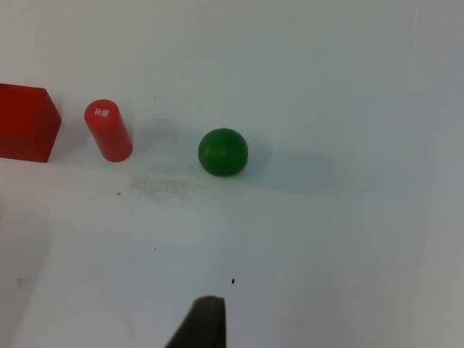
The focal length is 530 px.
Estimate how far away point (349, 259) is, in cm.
44.8
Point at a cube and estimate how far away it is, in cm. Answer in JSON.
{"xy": [16, 122], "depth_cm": 45.1}
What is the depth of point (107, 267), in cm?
44.4
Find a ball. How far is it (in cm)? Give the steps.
Pixel: (224, 153)
Endpoints: (198, 152), (247, 152)
Size in the image = 247 - 198 = 49 px
Actual size ≈ 4.3 cm
Depth = focal length · actual size / size in the image = 530 · 4.3 / 49 = 46.5 cm
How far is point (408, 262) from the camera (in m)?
0.447
